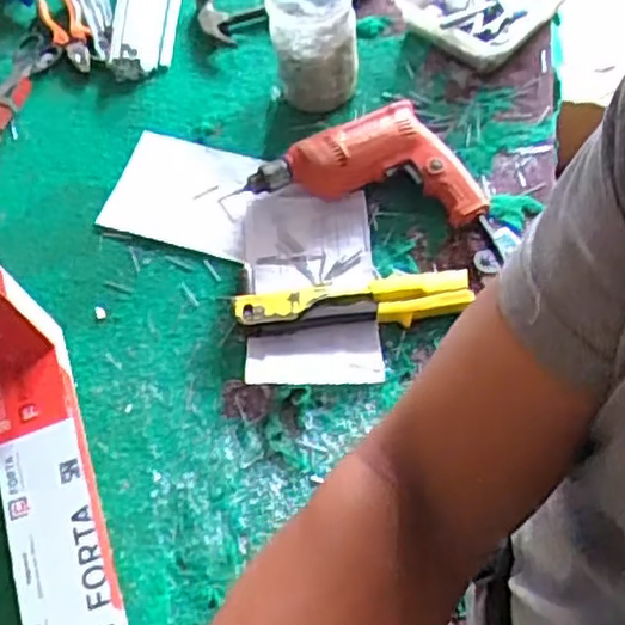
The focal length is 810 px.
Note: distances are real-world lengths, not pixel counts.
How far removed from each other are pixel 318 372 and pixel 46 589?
1.043 feet

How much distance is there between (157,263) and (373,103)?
34.3cm

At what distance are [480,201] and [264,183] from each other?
0.24m

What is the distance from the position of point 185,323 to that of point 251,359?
96 mm

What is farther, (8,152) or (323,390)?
(8,152)

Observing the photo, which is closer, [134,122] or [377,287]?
[377,287]

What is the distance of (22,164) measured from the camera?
99.4cm

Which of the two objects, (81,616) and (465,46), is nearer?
(81,616)

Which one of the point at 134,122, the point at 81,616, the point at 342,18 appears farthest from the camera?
the point at 134,122

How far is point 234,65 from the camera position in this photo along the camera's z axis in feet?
3.50

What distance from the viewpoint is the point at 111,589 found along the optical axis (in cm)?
72.1

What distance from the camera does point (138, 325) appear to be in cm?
88.8

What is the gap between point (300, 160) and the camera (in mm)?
906

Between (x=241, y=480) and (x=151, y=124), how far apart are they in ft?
1.58

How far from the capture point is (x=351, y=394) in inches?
32.52

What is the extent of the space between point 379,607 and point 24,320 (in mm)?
563

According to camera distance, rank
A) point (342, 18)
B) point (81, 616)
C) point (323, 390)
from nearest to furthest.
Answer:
point (81, 616) < point (323, 390) < point (342, 18)

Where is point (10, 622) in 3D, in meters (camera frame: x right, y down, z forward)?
(-0.269, 0.275, 0.740)

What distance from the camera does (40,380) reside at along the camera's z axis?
813mm

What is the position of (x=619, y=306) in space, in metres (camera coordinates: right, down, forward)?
(0.103, -0.002, 0.271)

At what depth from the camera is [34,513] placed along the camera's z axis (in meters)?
0.76

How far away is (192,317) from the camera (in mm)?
886

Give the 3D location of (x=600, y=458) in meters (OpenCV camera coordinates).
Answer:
(0.107, 0.054, 0.303)
